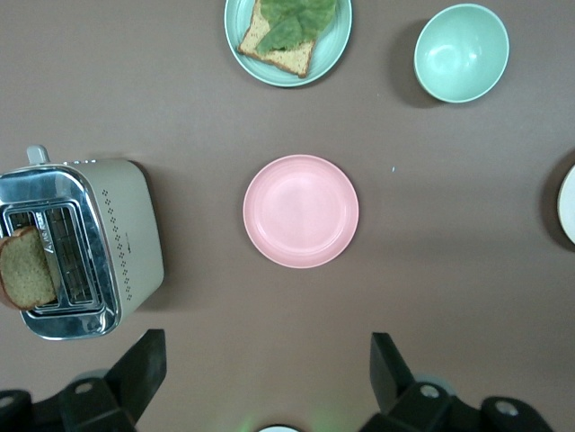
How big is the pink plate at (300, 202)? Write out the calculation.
True span ≈ 20.0 cm
Edges: (243, 211), (358, 211)
Span in the image = 358 - 243 = 115 px
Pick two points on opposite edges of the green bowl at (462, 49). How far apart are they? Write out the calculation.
True span ≈ 13.6 cm
Edges: (415, 53), (508, 53)
Span in the image = 508 - 415 = 93 px
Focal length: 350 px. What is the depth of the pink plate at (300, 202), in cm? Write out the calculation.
Depth = focal length × true span / span in the image = 350 × 20.0 / 115 = 60.9 cm
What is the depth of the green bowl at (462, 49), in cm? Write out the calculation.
Depth = focal length × true span / span in the image = 350 × 13.6 / 93 = 51.2 cm
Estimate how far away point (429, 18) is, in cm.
54.8
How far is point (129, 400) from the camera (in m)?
0.118
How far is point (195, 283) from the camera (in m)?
0.665
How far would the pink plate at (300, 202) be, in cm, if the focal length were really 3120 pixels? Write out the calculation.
Depth = focal length × true span / span in the image = 3120 × 20.0 / 115 = 542.6 cm
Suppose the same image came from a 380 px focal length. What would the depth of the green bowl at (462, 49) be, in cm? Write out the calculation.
Depth = focal length × true span / span in the image = 380 × 13.6 / 93 = 55.6 cm
